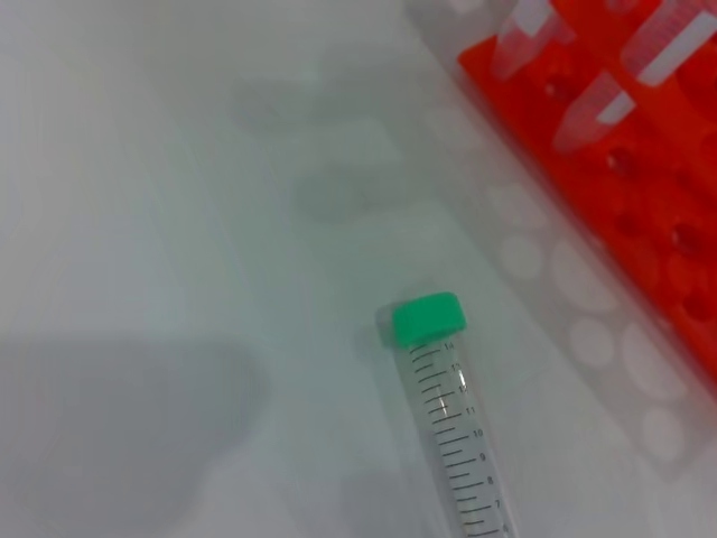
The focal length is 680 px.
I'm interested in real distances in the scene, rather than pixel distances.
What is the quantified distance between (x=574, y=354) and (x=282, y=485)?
3.92 inches

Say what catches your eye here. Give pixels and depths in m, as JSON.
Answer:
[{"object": "rack", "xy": [672, 235], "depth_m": 0.232}]

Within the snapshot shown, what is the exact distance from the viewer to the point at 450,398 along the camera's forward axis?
184mm

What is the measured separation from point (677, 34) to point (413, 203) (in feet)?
0.28

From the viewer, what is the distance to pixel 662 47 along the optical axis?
0.598 ft

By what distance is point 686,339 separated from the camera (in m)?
0.22

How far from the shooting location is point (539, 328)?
8.43 inches

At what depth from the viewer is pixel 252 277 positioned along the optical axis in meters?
0.19

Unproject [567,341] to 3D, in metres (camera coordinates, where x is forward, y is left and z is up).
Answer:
(0.215, -0.068, -0.022)

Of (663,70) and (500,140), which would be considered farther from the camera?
(500,140)

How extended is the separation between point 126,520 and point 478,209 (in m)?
0.14

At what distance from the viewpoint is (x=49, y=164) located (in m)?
0.19

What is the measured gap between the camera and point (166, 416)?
17.3 cm

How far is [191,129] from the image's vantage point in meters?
0.20

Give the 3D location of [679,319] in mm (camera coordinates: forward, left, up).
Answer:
(222, -106, -15)

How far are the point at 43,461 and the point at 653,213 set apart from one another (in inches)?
7.85

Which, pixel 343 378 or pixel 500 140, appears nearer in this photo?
pixel 343 378
